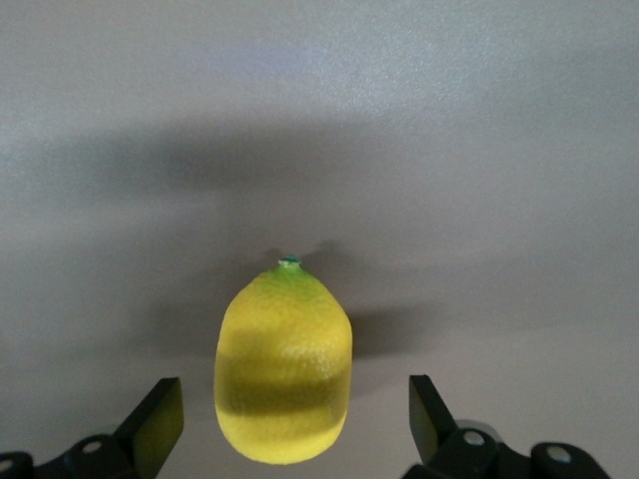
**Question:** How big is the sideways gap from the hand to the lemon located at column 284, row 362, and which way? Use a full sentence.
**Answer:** The off-center distance of the lemon located at column 284, row 362 from the gripper centerline is 0.004 m left.

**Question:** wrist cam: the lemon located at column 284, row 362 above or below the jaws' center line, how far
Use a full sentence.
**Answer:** In the gripper frame, the vertical correction needed to align with the lemon located at column 284, row 362 is 0.016 m up.

